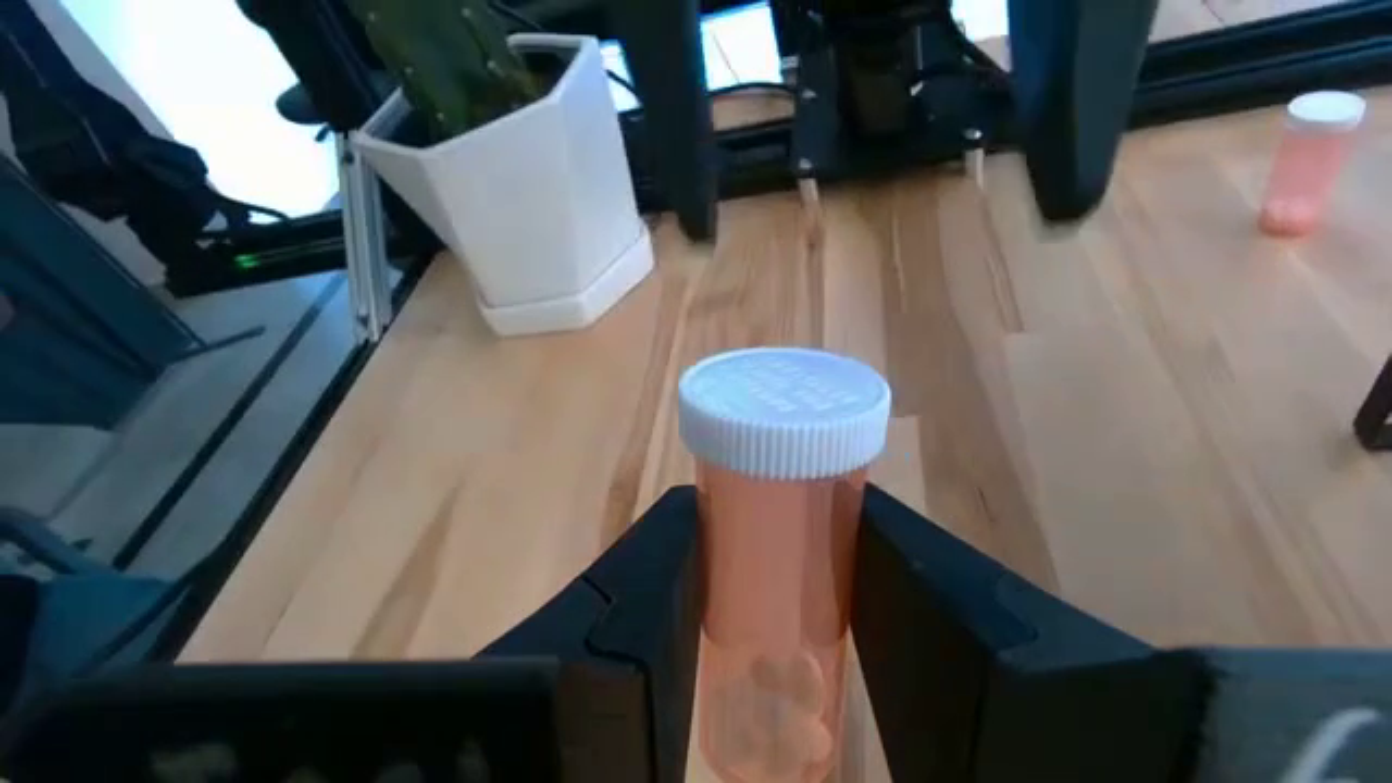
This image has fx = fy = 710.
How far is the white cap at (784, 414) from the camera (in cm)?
8.8
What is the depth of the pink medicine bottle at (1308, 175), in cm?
31.2
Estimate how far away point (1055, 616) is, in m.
0.07
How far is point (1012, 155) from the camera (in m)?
0.46
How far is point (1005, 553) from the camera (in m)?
0.27
